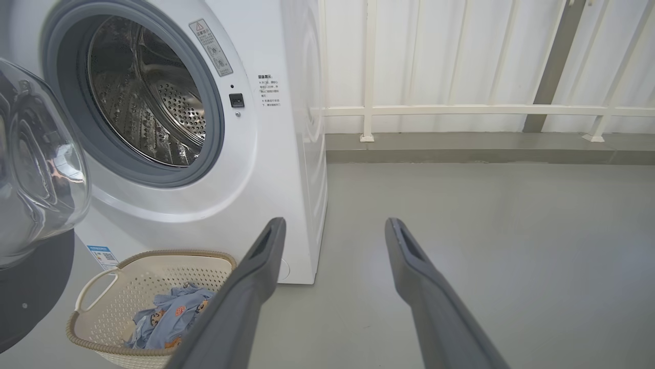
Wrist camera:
The raised ledge at (486, 149) is how far from the camera in cm? Just the number. 110.1
hey which is further back, the spot at (572, 203) or the white railing at (460, 110) white railing at (460, 110)
Depth to the spot at (367, 60), please. Give it in cm. Just the number. 105.4
